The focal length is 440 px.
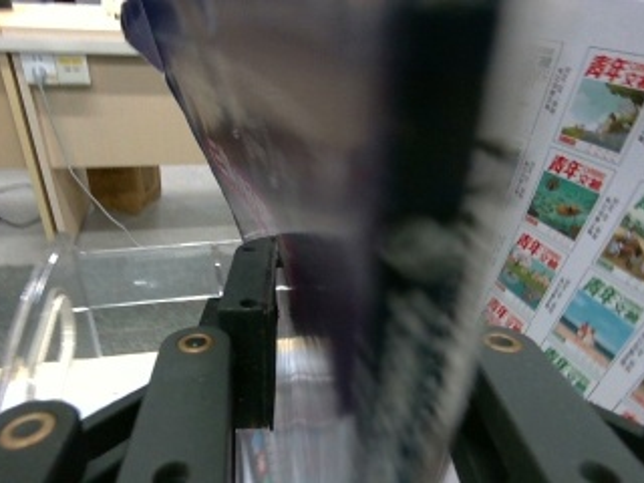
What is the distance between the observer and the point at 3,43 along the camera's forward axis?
3.567 ft

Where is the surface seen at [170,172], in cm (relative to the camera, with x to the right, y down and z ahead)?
(-77.3, -35.3, 216.2)

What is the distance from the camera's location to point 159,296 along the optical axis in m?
0.260

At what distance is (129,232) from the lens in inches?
64.48

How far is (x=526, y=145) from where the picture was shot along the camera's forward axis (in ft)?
0.594

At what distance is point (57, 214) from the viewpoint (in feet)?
4.624

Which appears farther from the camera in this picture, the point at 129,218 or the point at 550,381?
the point at 129,218

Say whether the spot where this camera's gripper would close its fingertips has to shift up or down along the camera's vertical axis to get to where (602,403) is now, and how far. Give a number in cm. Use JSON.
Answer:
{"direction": "down", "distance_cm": 5.4}

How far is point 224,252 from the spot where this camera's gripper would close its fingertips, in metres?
0.157

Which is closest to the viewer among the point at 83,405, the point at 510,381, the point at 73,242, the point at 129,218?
the point at 510,381

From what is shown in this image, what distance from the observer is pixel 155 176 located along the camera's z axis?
187.8cm

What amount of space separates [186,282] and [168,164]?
1.258 m

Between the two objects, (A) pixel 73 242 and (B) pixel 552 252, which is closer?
(B) pixel 552 252

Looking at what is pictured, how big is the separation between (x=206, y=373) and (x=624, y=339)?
16.2cm

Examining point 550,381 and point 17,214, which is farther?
point 17,214

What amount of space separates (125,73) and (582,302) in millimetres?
1336

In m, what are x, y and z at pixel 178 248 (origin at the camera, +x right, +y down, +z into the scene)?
(-0.085, 0.004, 0.251)

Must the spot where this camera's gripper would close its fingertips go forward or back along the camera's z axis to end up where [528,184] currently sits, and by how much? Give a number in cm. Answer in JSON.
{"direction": "forward", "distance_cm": 7.2}

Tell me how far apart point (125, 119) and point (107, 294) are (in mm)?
1216

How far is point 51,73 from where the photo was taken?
1165 mm

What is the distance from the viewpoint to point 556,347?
0.616ft

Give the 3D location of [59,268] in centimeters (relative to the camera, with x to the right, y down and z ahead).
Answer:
(-12.8, 1.3, 20.3)

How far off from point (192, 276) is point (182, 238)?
1480 mm

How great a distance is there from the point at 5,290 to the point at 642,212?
1.598 m

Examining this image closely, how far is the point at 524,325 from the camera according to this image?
0.657 feet

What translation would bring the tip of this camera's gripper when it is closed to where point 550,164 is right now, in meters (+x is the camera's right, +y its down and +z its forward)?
(0.088, -0.038, 0.063)

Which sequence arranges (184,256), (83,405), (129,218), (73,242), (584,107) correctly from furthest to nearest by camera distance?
(129,218) > (73,242) > (83,405) > (184,256) > (584,107)
